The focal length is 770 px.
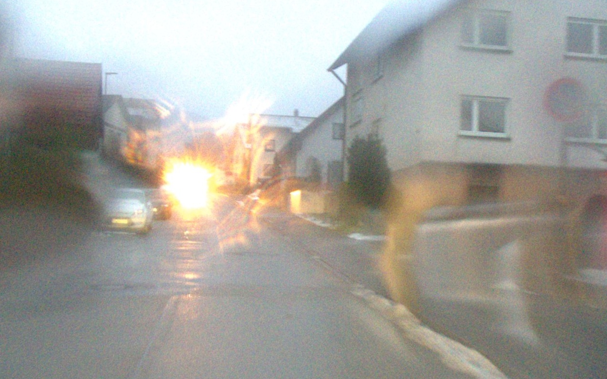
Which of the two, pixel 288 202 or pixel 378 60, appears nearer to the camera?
pixel 378 60

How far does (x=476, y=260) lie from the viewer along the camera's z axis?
1951cm

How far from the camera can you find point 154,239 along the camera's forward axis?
26.3 m

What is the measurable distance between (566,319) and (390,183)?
17.6 meters

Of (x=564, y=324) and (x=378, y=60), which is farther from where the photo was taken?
(x=378, y=60)

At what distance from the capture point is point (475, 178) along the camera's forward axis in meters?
26.6

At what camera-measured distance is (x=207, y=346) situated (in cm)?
805

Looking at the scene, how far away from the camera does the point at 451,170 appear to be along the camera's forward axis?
1041 inches

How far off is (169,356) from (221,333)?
127 cm

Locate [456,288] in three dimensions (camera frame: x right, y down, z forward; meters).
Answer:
(2.52, 1.55, 12.59)

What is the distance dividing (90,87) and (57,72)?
230cm

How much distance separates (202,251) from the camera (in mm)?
19568

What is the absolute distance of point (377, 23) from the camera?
99.2 ft

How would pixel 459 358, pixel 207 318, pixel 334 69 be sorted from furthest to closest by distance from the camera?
pixel 334 69
pixel 207 318
pixel 459 358

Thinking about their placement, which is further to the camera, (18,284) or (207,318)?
(18,284)

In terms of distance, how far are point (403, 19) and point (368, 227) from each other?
8.01 m

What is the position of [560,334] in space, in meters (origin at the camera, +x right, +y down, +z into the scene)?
(2.77, 1.49, 8.27)

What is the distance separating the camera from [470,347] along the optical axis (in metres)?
7.69

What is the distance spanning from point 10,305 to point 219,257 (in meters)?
8.04

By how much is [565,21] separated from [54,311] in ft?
74.2

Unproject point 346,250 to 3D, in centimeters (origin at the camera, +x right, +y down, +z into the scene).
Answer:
(114, 155, 2050)

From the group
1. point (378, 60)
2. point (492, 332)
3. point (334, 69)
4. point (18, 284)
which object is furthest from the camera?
point (334, 69)

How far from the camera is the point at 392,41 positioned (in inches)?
1209
